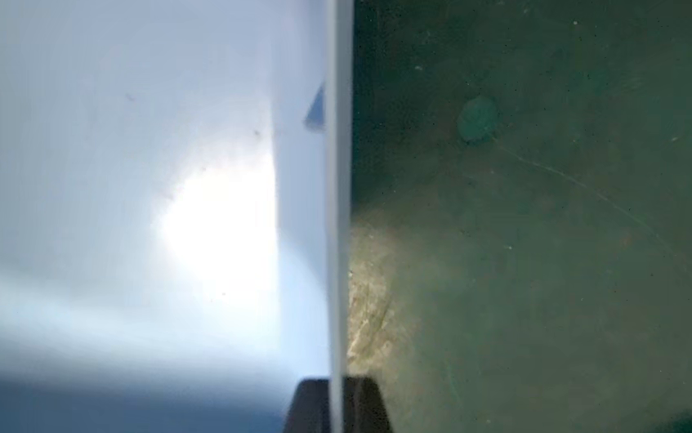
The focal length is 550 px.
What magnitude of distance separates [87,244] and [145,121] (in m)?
0.042

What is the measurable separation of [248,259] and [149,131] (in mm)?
50

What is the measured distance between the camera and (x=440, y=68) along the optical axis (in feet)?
0.616

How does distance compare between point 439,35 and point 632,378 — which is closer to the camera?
point 439,35

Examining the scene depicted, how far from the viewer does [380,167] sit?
0.199 m

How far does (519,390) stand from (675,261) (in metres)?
0.070

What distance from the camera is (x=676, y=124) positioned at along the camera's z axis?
0.627 ft

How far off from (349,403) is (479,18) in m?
0.135

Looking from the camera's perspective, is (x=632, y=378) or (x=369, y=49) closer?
(x=369, y=49)

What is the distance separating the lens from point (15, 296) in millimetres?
177

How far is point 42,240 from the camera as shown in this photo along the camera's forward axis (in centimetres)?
17.1

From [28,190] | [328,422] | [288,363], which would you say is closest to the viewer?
[328,422]

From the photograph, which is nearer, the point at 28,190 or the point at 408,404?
the point at 28,190

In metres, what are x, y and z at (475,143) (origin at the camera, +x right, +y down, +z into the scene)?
(0.045, -0.025, 0.196)

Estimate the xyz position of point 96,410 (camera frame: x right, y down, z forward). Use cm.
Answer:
(-8.5, 5.9, 19.4)

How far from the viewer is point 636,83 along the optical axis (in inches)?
7.38

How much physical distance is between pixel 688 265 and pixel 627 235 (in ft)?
0.076

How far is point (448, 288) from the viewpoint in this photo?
21.3 centimetres

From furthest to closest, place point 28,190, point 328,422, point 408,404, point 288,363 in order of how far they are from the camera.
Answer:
point 408,404 → point 288,363 → point 28,190 → point 328,422

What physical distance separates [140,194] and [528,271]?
0.451 feet

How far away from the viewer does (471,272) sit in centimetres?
21.1

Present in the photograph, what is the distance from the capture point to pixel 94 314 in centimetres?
18.1

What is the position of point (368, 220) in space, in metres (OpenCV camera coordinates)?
(0.008, 0.000, 0.206)
